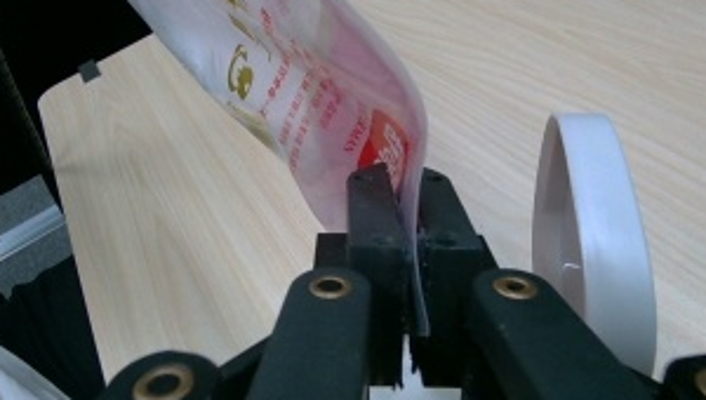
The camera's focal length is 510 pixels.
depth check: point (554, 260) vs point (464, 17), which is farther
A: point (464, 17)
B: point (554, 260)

A

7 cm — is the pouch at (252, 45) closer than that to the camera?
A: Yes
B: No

B

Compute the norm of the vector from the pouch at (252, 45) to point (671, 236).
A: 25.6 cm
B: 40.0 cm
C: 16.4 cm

A

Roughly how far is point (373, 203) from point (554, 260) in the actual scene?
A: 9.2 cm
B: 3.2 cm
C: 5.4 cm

A

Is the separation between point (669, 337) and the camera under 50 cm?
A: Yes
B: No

A

